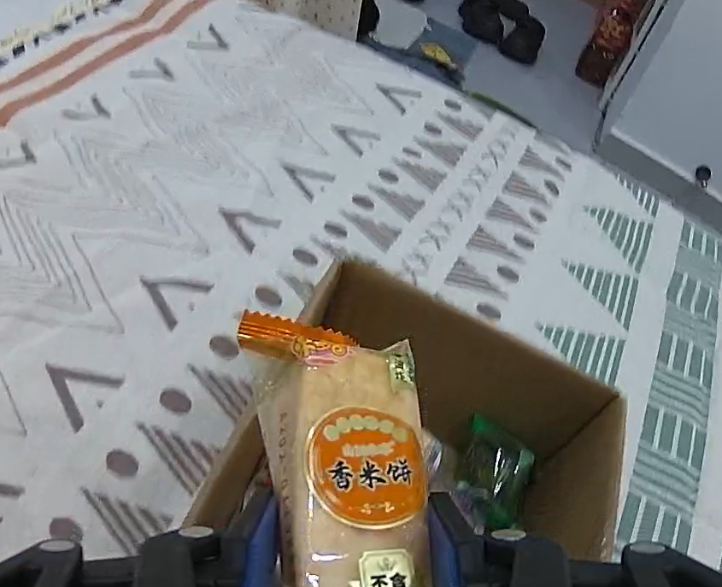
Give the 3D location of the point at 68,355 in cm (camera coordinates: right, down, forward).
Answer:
(-16.2, 3.2, 32.5)

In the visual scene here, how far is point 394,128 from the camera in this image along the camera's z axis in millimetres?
557

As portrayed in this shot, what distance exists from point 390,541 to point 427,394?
198mm

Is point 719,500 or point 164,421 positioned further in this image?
point 719,500

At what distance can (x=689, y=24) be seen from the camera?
1.211 meters

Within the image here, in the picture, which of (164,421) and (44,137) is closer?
(164,421)

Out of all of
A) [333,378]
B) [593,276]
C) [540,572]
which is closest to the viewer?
[540,572]

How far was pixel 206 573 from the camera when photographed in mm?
93

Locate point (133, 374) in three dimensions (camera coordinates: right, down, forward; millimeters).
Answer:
(-123, 42, 327)

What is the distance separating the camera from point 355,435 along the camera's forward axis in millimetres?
141

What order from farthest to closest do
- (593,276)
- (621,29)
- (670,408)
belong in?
(621,29)
(593,276)
(670,408)

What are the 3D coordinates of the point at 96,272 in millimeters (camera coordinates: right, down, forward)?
(-162, -15, 368)

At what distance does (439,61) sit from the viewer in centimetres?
159.2

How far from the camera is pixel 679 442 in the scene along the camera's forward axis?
0.395 meters

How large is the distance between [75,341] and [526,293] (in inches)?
12.08

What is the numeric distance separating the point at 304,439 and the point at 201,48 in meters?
0.533

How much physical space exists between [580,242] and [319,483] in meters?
0.436

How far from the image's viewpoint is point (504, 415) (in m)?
0.313

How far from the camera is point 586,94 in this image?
170.6cm

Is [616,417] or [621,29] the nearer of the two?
[616,417]

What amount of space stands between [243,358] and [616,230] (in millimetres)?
360

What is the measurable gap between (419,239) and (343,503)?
13.88 inches

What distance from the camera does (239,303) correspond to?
0.378 meters
